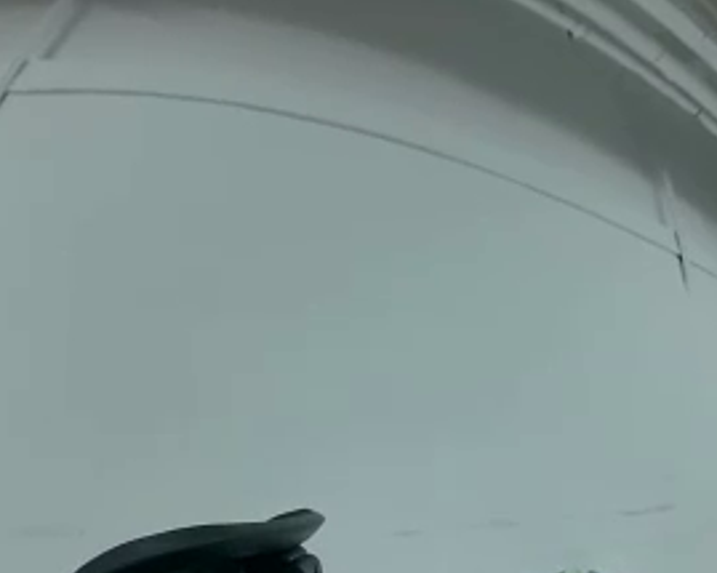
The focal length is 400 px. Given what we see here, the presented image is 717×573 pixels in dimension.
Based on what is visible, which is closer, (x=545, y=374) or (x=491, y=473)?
(x=491, y=473)

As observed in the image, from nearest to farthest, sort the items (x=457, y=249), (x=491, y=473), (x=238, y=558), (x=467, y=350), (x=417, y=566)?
(x=238, y=558) → (x=417, y=566) → (x=491, y=473) → (x=467, y=350) → (x=457, y=249)

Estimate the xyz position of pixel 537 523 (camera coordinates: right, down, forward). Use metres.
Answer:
(0.439, 0.595, 0.828)

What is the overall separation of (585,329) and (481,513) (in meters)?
0.70

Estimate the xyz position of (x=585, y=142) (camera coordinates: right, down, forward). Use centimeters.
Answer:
(95.8, -70.4, 166.6)

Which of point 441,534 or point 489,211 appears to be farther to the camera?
point 489,211

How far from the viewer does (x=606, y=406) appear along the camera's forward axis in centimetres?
104.5

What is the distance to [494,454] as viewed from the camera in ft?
2.95

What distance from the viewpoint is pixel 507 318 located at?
109.7 cm

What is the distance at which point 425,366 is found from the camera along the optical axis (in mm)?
975

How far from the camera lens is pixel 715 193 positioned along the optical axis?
1989mm

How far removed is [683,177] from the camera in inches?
74.51

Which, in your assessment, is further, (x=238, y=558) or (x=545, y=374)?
(x=545, y=374)

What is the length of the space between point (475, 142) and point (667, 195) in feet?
3.75

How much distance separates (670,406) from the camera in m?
1.11

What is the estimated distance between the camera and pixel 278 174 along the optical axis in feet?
3.74

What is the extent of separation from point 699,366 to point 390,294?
1330 mm

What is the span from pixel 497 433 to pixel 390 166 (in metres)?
0.83

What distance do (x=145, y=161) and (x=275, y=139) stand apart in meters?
0.34

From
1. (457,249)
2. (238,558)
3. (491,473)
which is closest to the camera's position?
(238,558)

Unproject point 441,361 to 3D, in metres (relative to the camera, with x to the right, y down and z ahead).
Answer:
(0.203, 0.183, 0.991)

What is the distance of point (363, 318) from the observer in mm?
999

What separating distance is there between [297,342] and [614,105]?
212.8 cm
